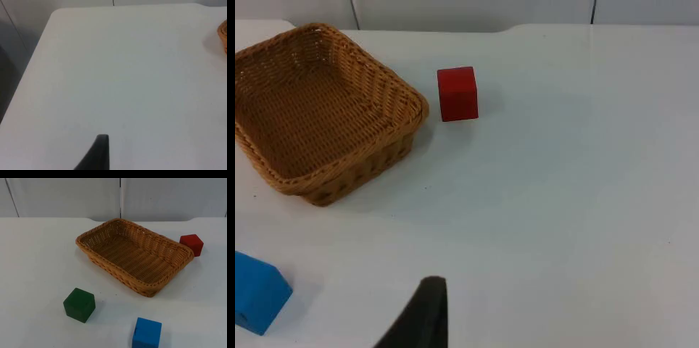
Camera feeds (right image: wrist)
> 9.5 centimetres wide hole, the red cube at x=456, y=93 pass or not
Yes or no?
Yes.
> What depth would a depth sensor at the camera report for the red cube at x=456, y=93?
55.0 centimetres.
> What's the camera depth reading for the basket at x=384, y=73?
55.2 centimetres.
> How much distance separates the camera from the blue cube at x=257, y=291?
38.7 centimetres.
